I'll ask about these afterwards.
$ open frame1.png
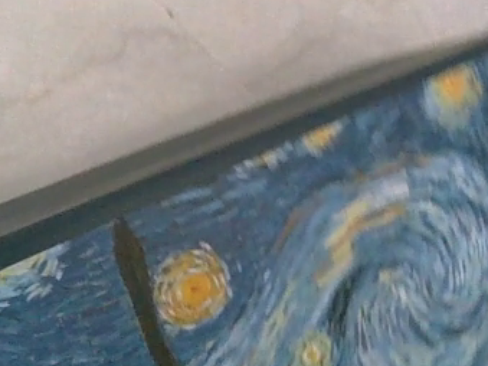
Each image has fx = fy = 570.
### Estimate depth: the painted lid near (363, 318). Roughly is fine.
around 11 cm

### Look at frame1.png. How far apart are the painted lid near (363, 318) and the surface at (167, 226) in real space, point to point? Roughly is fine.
around 4 cm

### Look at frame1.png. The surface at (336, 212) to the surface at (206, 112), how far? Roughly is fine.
around 8 cm

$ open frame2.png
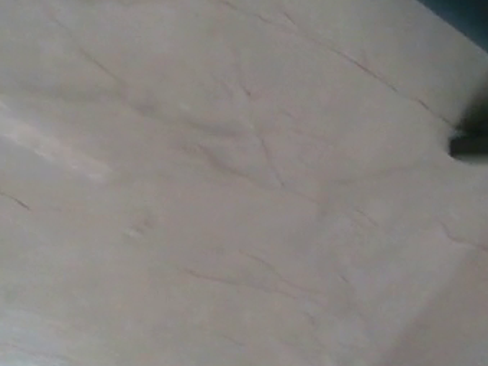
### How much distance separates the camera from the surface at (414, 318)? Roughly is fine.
around 31 cm

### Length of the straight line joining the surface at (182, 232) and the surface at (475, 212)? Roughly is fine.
around 14 cm

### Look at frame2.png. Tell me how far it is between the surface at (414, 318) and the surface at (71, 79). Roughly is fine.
around 24 cm

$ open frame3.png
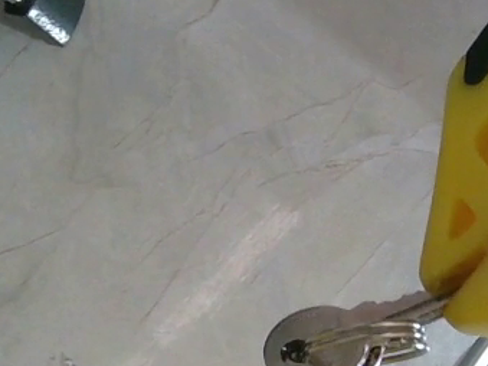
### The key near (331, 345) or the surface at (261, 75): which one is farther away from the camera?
the surface at (261, 75)

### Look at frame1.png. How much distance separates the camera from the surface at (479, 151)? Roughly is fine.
around 12 cm

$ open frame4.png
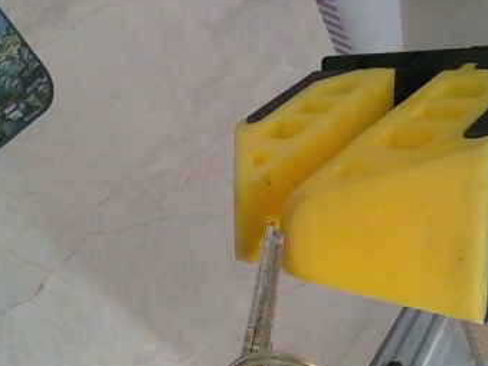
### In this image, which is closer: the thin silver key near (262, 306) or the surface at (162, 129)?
the thin silver key near (262, 306)

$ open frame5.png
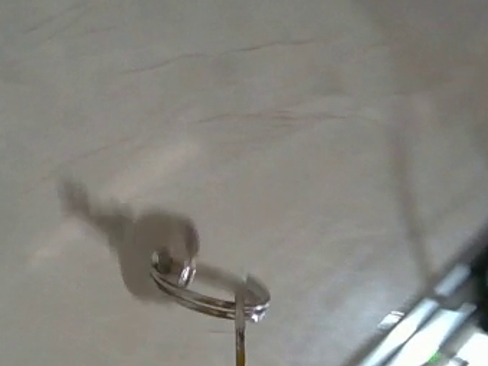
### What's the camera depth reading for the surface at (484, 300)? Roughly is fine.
around 37 cm

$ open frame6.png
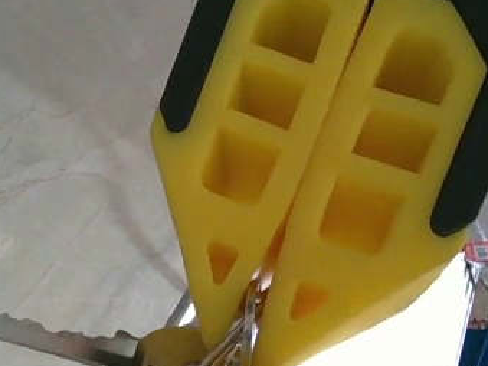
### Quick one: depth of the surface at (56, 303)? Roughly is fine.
around 30 cm

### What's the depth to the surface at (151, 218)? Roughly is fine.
around 36 cm

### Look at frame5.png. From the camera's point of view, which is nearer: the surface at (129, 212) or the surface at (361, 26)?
the surface at (129, 212)

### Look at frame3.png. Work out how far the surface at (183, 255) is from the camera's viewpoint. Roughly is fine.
around 24 cm

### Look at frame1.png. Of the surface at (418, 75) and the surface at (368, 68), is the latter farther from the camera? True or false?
true

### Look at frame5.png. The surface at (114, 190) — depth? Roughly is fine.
around 19 cm

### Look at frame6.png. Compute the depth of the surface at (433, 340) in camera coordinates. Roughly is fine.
around 83 cm

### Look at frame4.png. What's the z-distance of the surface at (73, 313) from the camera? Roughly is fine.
around 31 cm

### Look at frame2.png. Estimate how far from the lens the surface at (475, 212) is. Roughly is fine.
around 26 cm

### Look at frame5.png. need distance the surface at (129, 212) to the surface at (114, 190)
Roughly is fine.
around 1 cm

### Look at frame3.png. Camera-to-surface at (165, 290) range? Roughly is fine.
around 23 cm

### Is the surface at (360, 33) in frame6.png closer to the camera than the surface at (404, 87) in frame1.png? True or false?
true

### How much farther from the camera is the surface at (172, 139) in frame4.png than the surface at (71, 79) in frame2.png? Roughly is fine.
25 cm

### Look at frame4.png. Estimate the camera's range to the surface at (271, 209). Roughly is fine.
around 11 cm

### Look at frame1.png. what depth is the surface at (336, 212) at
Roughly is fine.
around 10 cm

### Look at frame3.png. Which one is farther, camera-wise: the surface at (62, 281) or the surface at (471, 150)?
the surface at (62, 281)

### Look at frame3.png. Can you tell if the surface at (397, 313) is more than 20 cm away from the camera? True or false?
false

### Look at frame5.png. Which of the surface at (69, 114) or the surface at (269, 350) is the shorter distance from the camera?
the surface at (69, 114)

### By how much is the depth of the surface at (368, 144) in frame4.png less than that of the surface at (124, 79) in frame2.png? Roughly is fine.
5 cm

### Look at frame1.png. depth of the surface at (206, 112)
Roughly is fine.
around 17 cm

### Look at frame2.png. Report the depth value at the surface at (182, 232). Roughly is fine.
around 20 cm

